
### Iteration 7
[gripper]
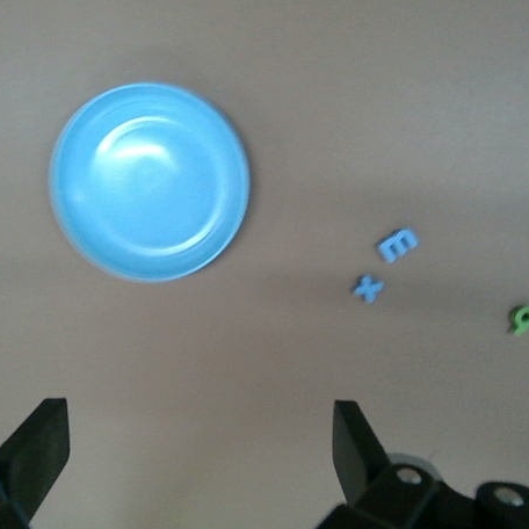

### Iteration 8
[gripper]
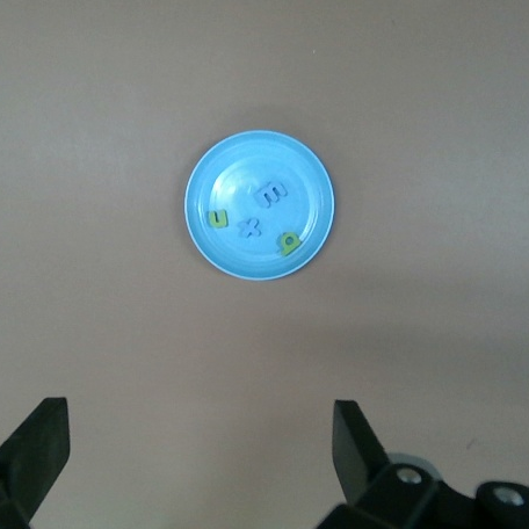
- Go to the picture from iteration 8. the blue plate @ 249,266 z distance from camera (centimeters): 62.2
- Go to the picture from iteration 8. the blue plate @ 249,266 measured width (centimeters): 20.1
